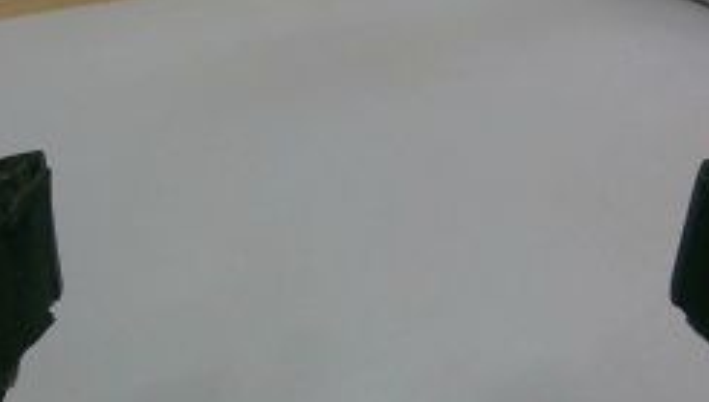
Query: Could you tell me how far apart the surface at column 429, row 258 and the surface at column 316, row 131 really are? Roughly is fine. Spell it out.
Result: nine centimetres
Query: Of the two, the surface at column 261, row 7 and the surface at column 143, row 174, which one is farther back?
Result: the surface at column 261, row 7
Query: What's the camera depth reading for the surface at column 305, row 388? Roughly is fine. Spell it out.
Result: nineteen centimetres
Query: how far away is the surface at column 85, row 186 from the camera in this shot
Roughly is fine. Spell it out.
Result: twenty-six centimetres
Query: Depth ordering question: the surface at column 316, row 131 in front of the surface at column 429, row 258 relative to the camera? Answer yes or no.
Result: no
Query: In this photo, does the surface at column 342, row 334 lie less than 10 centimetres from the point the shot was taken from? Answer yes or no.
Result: no
